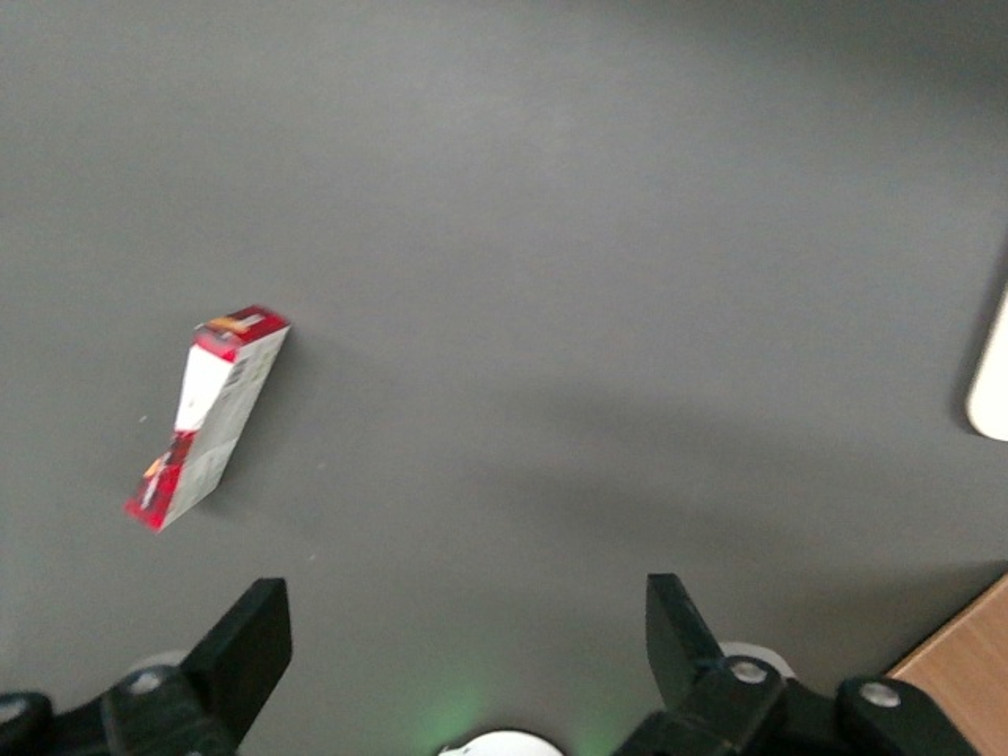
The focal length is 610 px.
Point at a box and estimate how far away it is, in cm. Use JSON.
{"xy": [232, 353], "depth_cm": 51.5}
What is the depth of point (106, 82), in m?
0.573
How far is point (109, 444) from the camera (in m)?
0.672
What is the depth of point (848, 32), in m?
0.492
